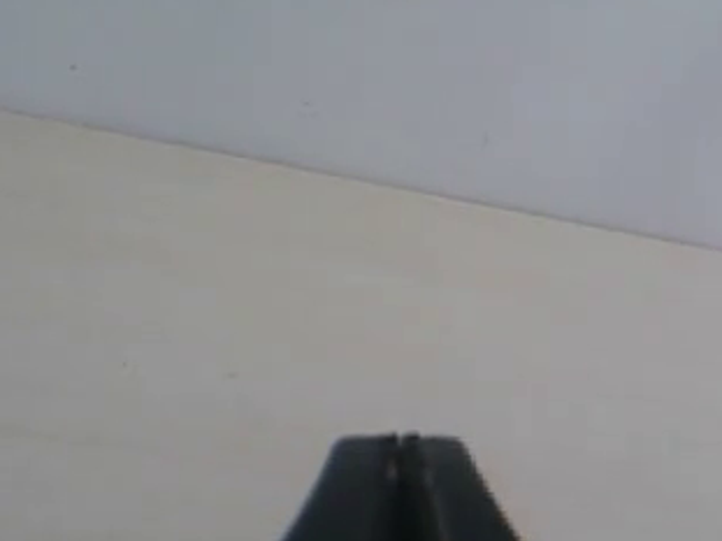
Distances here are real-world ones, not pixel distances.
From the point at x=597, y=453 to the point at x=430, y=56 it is 278 mm.
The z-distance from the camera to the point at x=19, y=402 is 450 mm.
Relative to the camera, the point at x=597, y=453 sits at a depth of 511 mm.
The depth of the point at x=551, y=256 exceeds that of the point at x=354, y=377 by 160 mm.
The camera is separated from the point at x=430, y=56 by 682 mm.
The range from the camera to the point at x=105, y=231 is 582 mm.
